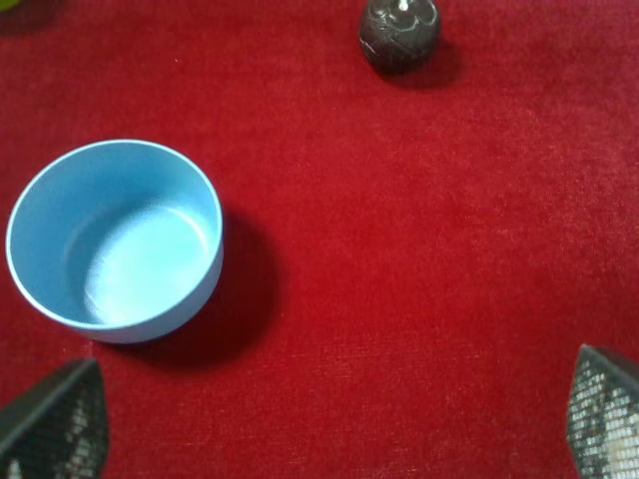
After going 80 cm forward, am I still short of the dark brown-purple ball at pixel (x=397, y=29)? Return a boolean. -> false
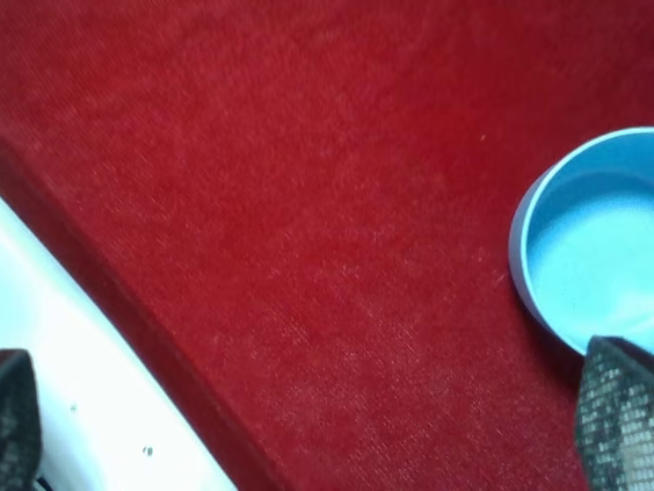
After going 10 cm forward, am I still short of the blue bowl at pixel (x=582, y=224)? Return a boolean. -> true
